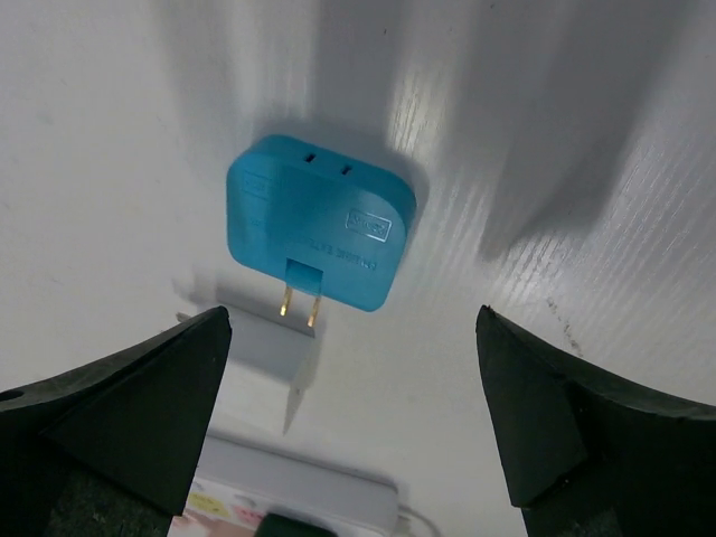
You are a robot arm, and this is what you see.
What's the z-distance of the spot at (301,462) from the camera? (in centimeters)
The camera is 30.2 centimeters from the spot at (301,462).
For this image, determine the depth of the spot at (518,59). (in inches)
Roughly 4.5 inches.
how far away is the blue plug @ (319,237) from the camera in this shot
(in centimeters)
About 15.2 centimeters.
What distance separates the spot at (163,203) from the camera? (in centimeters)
The spot at (163,203) sits about 18.7 centimeters away.
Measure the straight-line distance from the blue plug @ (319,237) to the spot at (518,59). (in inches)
approx 3.2 inches
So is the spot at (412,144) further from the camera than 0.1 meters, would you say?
yes
